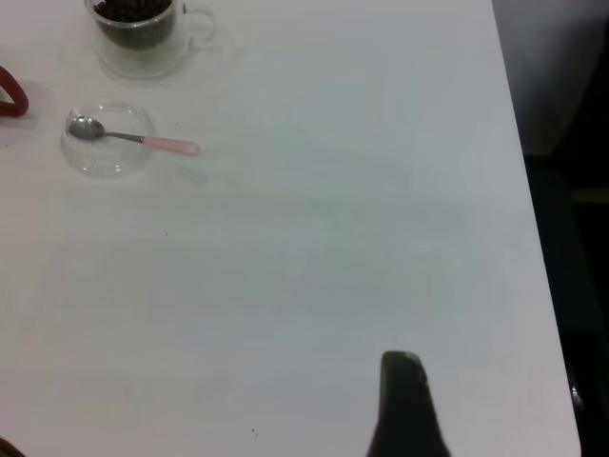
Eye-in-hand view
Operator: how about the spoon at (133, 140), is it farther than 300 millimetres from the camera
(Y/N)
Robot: Y
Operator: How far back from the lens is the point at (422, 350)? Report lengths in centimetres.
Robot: approx. 47.4 centimetres
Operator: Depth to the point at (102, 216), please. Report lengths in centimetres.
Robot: approx. 51.7 centimetres
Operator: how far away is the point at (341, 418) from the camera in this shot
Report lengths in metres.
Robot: approx. 0.445 metres
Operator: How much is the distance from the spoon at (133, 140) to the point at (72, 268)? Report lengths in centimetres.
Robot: approx. 13.9 centimetres
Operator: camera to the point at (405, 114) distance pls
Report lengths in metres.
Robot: approx. 0.592 metres
